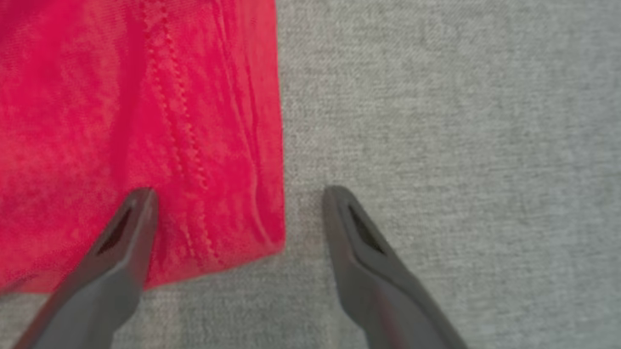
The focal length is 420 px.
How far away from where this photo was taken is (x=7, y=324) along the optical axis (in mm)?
84

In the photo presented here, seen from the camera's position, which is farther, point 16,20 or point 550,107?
point 550,107

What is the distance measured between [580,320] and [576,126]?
0.05m

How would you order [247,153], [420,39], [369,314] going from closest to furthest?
[369,314], [247,153], [420,39]

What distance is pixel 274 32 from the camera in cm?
11.2

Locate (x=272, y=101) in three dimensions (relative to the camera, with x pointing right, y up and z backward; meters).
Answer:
(-0.010, 0.019, -0.108)

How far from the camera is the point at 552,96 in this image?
0.13 metres

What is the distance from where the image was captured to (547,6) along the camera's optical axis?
0.455 feet

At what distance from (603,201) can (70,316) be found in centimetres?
13.7

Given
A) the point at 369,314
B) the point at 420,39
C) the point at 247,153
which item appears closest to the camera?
the point at 369,314

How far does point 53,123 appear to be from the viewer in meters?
0.09

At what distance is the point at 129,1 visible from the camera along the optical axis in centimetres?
9.7

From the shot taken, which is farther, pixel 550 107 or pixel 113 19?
pixel 550 107

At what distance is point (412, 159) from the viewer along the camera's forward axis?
0.384 ft

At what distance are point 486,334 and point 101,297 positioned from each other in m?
0.09

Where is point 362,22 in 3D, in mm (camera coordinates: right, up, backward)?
(14, 42, -120)

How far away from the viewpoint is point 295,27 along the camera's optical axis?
0.375ft

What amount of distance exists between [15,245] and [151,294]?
3.4cm

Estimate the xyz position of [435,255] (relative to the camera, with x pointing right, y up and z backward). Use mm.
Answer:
(31, -20, -115)

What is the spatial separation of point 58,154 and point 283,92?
58 mm

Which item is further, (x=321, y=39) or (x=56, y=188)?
(x=321, y=39)

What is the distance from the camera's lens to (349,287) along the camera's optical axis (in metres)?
0.09

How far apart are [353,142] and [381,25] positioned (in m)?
0.04
